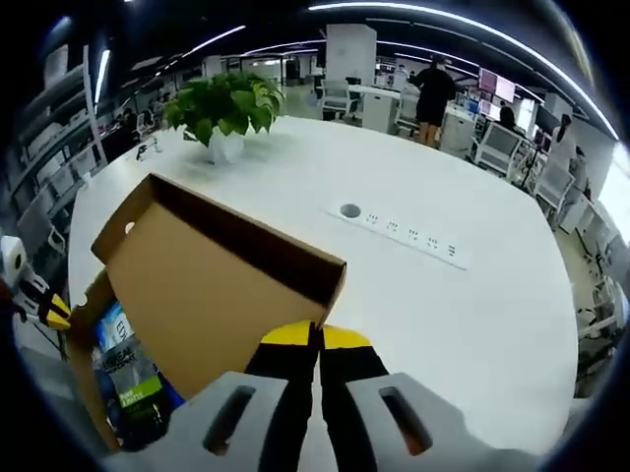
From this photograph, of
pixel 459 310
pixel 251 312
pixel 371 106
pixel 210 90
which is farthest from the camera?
pixel 371 106

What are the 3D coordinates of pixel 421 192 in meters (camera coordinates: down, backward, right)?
(-0.101, -0.463, 0.264)

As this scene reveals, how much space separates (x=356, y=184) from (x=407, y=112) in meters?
2.697

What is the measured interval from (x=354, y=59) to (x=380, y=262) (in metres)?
5.740

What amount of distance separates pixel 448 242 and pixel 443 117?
2.483 m

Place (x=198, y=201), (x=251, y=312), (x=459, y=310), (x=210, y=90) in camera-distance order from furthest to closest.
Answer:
(x=210, y=90)
(x=459, y=310)
(x=198, y=201)
(x=251, y=312)

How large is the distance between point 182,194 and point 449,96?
2.732 meters

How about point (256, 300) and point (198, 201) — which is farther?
point (198, 201)

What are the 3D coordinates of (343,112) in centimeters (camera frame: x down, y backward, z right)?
(-184.9, -279.4, 42.2)

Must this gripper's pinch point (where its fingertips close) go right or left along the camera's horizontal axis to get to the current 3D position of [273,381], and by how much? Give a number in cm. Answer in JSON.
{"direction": "left", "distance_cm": 2.5}

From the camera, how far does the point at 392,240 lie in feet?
1.137

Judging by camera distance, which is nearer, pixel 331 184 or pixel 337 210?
pixel 337 210

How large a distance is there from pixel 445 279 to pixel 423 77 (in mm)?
2538

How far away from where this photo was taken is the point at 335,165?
1.790ft

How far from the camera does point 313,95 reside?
432.6 centimetres

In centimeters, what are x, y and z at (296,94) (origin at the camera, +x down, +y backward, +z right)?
(-369.2, -466.0, -50.3)

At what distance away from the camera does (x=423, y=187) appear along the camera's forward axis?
1.570 ft

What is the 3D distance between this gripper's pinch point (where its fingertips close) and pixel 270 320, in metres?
0.049

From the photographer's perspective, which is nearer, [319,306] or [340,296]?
[319,306]

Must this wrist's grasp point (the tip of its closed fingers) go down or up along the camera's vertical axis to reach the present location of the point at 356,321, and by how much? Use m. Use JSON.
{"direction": "down", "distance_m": 0.058}

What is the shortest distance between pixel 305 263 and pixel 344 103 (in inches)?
128.33

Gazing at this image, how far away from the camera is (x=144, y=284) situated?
16.5cm

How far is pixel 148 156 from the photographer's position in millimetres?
754

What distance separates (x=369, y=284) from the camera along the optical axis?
11.22 inches

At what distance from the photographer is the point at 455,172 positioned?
0.563 metres

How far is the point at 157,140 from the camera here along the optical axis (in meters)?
0.828

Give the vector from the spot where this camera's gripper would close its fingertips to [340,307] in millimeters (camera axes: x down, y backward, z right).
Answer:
(43, -133, 21)
